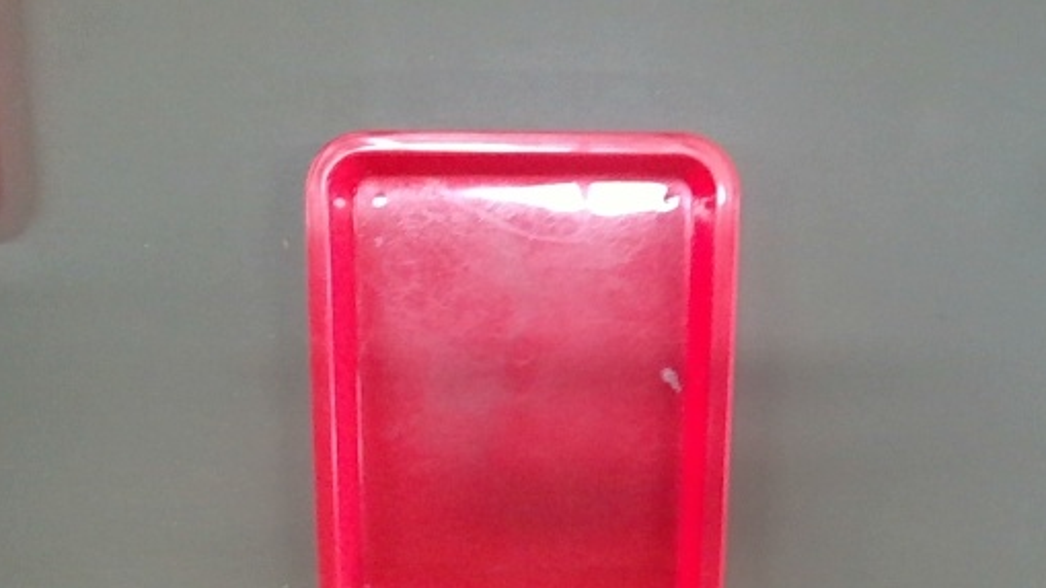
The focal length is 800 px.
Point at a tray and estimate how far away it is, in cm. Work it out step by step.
Pixel: (523, 292)
Edges: (315, 391), (730, 391)
Apparent size = 730 − 315 = 415 px
True size ≈ 26.4 cm
Distance from the camera = focal length × true size / apparent size = 800 × 26.4 / 415 = 50.9 cm
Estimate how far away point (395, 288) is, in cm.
52.1
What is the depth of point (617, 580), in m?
0.546
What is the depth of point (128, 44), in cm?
50.5
